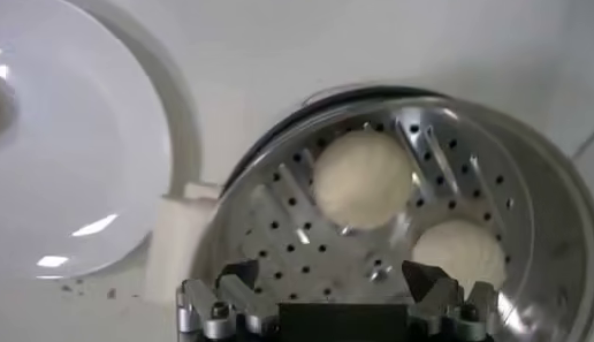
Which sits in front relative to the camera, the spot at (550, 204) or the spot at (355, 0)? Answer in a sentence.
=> Measured from the camera, the closer of the spot at (550, 204) and the spot at (355, 0) is the spot at (550, 204).
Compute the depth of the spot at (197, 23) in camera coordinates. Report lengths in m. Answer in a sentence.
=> The spot at (197, 23) lies at roughly 0.407 m from the camera.
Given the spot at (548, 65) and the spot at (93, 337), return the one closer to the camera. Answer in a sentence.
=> Comparing the spot at (548, 65) with the spot at (93, 337), the nearer to the camera is the spot at (548, 65).
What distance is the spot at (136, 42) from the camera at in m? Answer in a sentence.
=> The image puts the spot at (136, 42) at a depth of 0.410 m.
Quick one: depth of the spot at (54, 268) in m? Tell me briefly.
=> The spot at (54, 268) is at a depth of 0.468 m.
